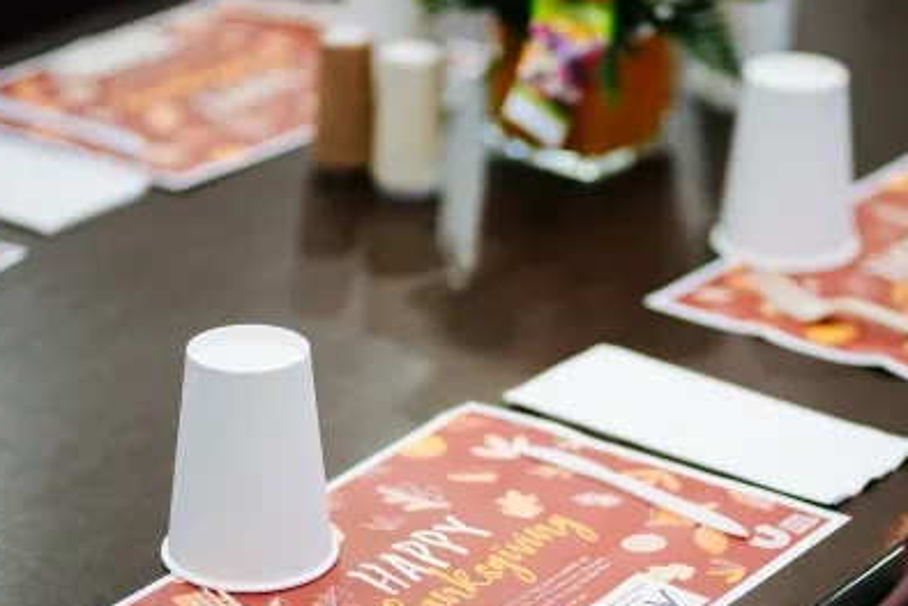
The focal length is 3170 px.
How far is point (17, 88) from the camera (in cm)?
208.0
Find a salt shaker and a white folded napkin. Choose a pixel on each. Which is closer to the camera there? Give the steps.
Salt shaker: pixel (409, 118), depth ≈ 189.6 cm
White folded napkin: pixel (713, 425), depth ≈ 163.7 cm
Depths: 163.7 < 189.6
Closer: white folded napkin
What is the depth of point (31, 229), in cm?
186.9
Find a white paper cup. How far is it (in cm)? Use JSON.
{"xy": [250, 466], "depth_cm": 143.6}
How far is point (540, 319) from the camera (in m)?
1.774
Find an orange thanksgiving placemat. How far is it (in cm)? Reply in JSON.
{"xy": [485, 591], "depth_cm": 147.2}
